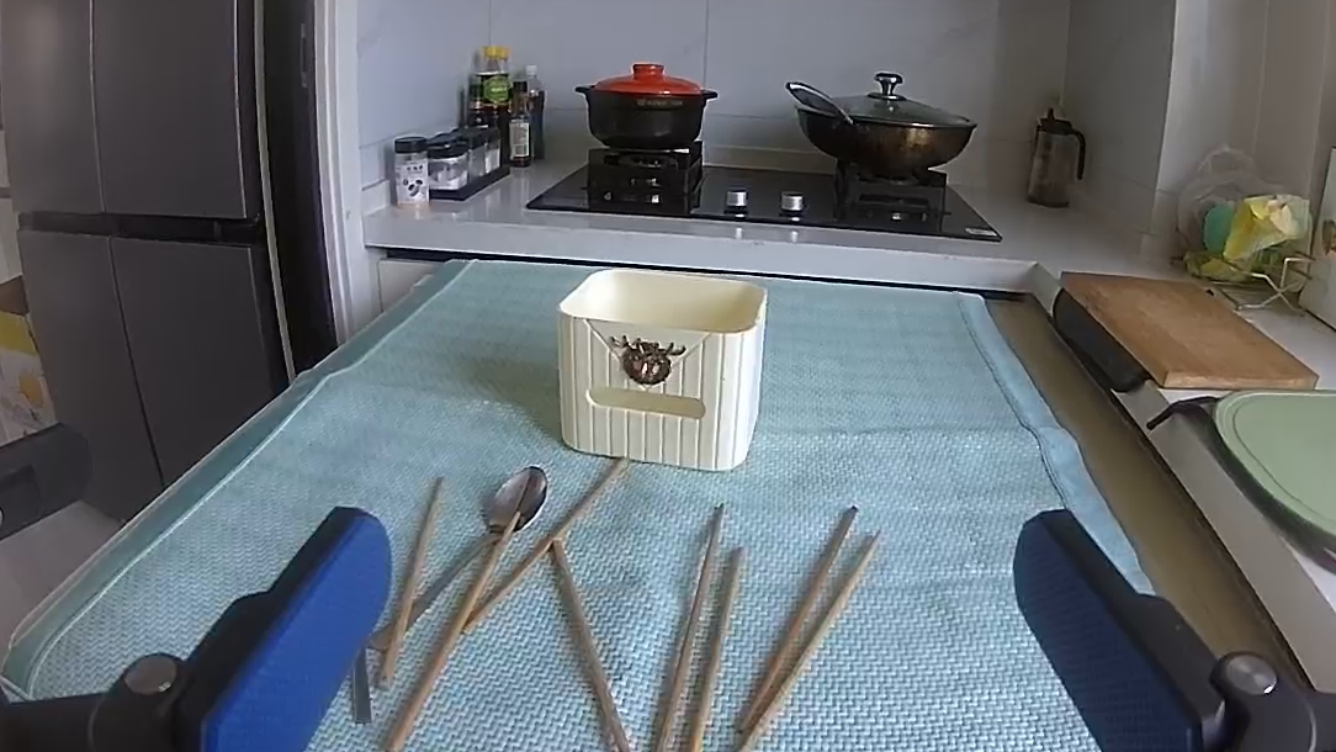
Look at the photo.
From the viewpoint of this photo, the cream utensil holder is 58.3 cm away.
From the viewpoint of this photo, the wooden board @ (x=1173, y=327) is 72.4 cm away.
From the viewpoint of this photo, the green cutting board @ (x=1330, y=444) is 47.8 cm away.
The cream utensil holder has a width of 16.2 cm.
